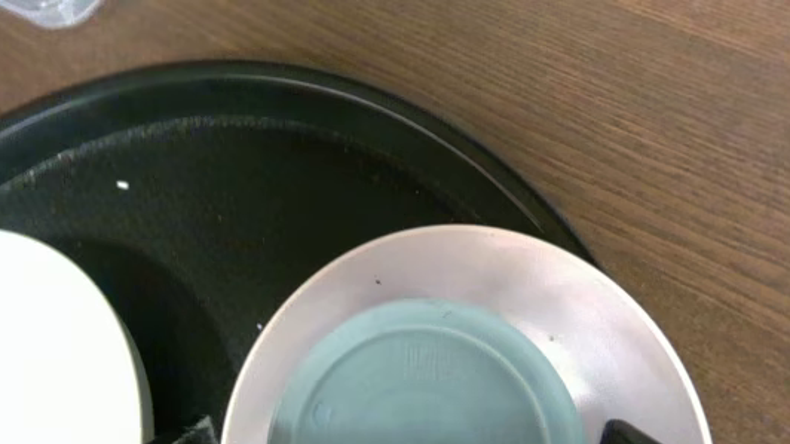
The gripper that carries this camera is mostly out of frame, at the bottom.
Are the gripper and the white round plate at x=487, y=268 aligned to within 2 in? Write 1 for yes and 0 for no.
1
What's the forward offset of the white round plate at x=487, y=268 from the fingertips along the tool axis? Measure in inches. Round it.
About 2 in, forward only.
